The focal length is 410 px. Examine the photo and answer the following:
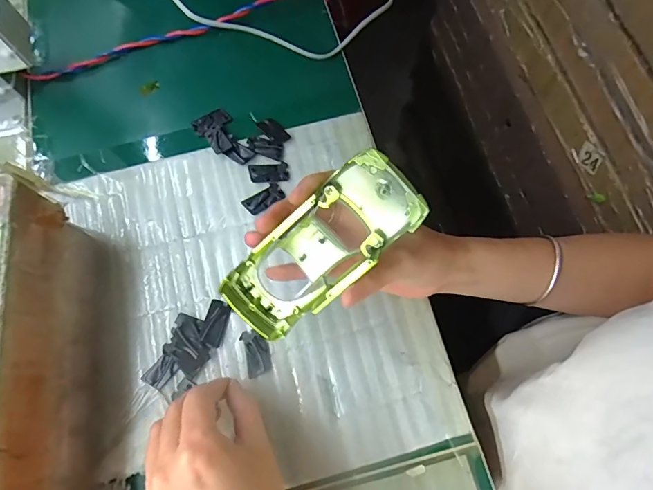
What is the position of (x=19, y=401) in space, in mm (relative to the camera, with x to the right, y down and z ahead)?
(-168, 85, 226)

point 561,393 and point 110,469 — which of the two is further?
point 110,469

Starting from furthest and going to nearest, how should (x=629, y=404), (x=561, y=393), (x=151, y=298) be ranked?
(x=151, y=298), (x=561, y=393), (x=629, y=404)

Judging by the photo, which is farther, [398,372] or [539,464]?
[398,372]

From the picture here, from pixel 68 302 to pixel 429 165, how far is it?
1.008 meters

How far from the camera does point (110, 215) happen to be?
13.70 inches

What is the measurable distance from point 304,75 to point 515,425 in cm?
33.4

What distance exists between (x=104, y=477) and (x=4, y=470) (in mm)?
86

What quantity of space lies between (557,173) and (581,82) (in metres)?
0.135

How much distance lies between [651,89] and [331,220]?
383 millimetres

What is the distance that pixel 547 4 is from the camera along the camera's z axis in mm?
529

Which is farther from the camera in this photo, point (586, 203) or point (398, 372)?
point (586, 203)

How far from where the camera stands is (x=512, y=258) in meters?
0.308

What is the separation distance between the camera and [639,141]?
43.7 centimetres

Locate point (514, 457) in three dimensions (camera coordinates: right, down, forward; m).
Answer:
(0.125, 0.141, 0.275)

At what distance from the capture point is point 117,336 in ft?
1.042

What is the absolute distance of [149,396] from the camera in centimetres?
30.2

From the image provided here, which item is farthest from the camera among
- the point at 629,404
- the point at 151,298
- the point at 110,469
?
the point at 151,298

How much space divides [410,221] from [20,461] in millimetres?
247

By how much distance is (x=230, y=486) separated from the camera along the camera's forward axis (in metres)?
0.211

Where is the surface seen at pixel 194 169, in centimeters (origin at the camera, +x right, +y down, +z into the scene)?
(-11.5, -6.5, 35.8)

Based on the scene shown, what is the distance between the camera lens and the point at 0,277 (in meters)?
0.231

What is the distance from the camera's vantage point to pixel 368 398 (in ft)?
0.972
